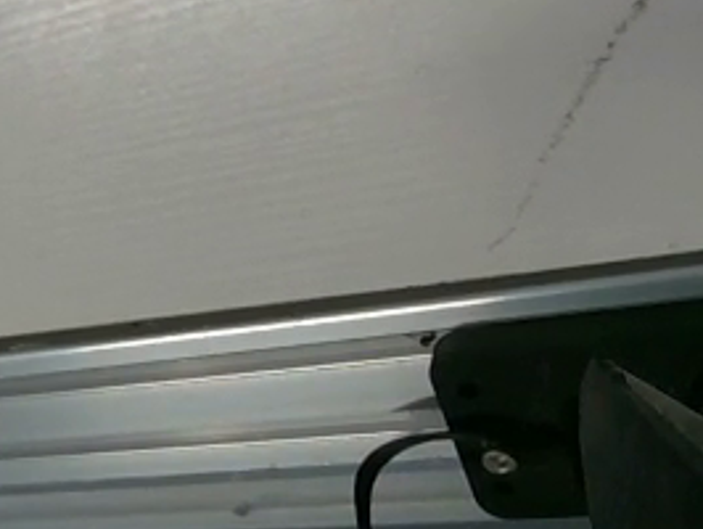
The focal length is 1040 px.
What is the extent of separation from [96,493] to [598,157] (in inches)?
8.76

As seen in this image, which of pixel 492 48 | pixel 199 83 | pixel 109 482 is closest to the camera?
pixel 492 48

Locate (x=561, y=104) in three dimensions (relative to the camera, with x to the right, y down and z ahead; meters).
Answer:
(0.049, -0.038, 0.246)

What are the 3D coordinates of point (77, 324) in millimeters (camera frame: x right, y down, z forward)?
(-87, 19, 327)

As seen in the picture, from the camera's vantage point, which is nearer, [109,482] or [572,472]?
[572,472]

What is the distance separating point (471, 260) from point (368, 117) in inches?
1.94

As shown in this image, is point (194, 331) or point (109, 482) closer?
point (194, 331)

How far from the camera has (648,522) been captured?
0.117 m

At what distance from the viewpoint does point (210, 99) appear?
26.5cm

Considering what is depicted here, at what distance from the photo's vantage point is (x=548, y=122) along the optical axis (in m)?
0.249

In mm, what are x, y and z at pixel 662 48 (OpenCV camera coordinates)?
(69, -48, 232)

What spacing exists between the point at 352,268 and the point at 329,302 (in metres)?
0.016

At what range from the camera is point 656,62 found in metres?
0.234

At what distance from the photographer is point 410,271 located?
0.936 feet

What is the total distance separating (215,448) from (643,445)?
24.3cm

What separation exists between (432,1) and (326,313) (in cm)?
10.2

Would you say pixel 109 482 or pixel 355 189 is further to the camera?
pixel 109 482

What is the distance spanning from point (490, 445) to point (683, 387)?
0.061 meters

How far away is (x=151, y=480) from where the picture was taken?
363 mm

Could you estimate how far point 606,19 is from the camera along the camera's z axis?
23.1cm

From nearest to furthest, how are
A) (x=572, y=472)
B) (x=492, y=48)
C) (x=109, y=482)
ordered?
(x=492, y=48), (x=572, y=472), (x=109, y=482)

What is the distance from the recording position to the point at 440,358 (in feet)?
0.966

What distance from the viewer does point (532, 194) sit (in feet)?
0.861
